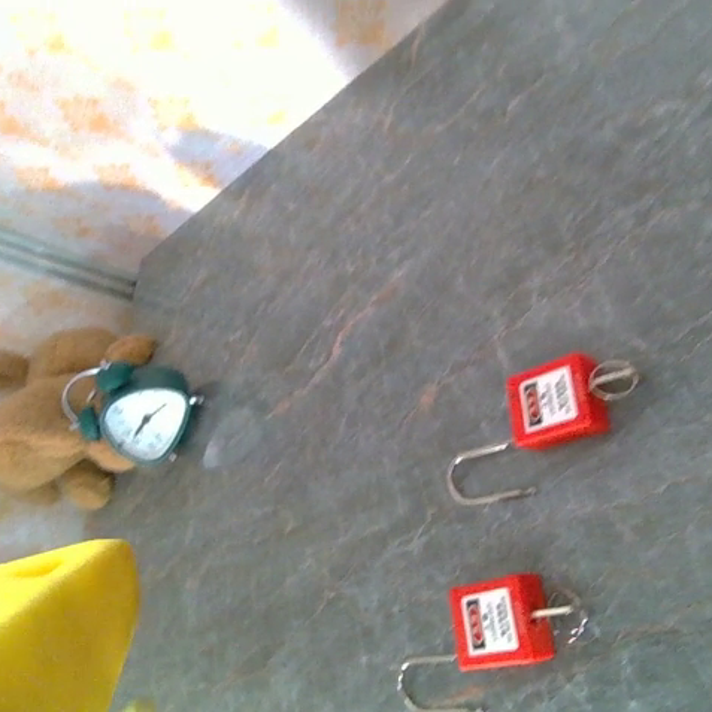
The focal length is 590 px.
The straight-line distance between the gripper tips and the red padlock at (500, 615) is 0.212 m.
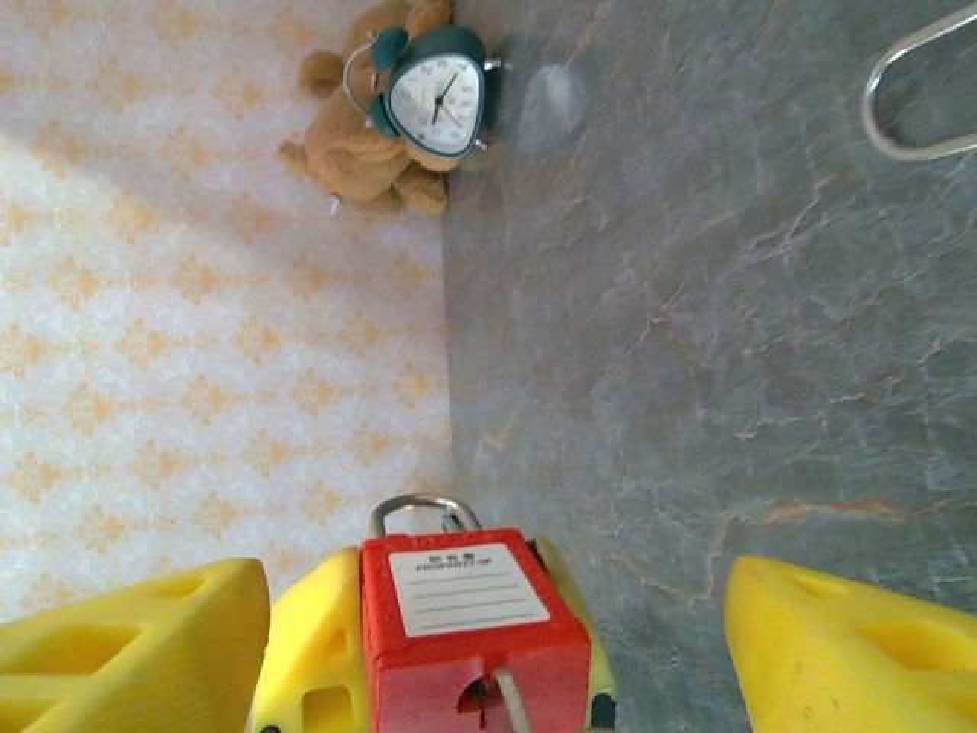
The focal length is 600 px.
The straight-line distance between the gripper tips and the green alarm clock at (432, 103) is 0.441 m.
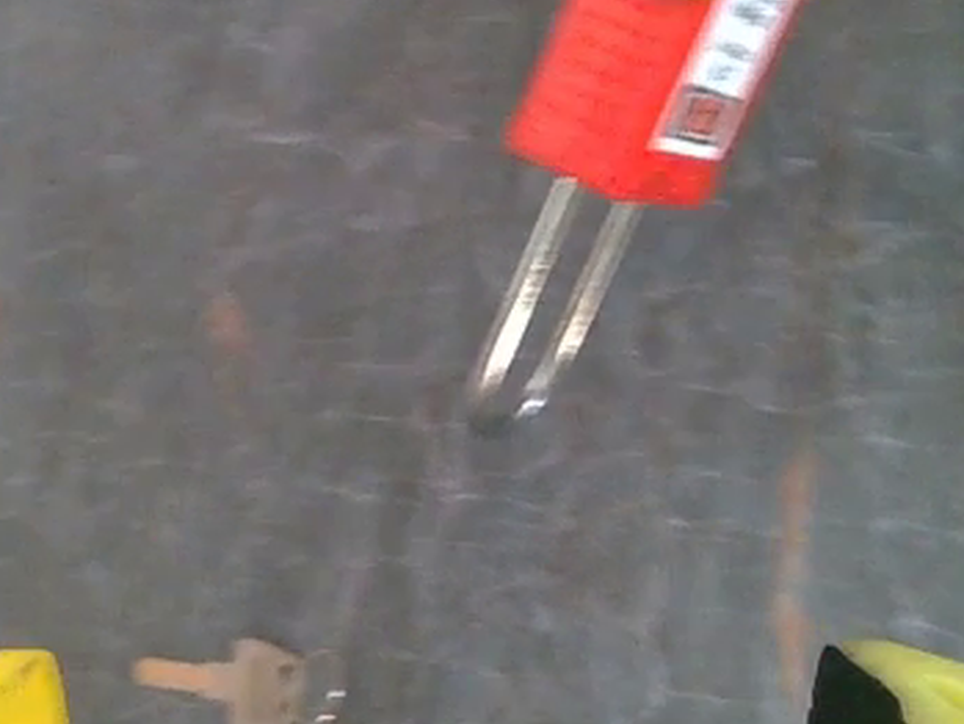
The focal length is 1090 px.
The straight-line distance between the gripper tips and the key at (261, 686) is 0.205 m.
